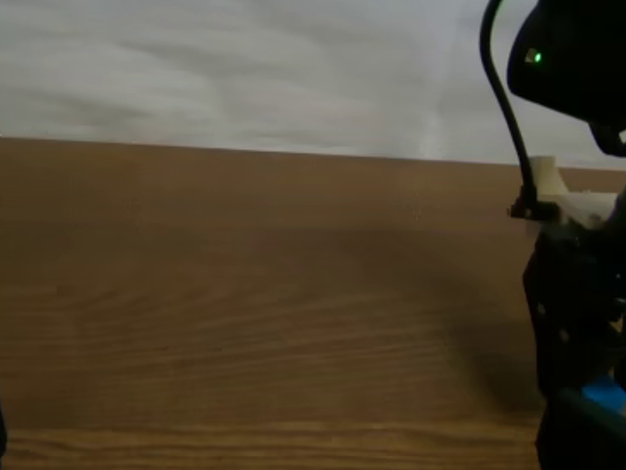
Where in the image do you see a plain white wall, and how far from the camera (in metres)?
[157, 9], 0.535 metres

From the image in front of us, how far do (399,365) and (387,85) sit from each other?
356 millimetres

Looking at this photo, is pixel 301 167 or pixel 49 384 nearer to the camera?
pixel 49 384

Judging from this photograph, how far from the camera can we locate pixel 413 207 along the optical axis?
1.861 ft

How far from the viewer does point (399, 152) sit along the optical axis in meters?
0.670

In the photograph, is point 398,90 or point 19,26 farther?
point 398,90

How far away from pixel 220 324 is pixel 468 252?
0.800 feet

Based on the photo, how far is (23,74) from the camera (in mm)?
542

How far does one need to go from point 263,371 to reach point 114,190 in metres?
0.257

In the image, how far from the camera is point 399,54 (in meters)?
0.606

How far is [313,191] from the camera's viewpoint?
0.567 metres

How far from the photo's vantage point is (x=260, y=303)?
0.401 m

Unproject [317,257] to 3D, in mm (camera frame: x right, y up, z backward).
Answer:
(3, -18, -464)

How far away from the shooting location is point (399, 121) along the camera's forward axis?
0.649 metres

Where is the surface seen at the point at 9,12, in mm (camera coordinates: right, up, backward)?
(-294, 215, -509)

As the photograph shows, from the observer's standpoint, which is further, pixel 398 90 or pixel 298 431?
pixel 398 90

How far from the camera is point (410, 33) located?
23.45 inches

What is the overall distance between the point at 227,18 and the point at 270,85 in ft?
0.276
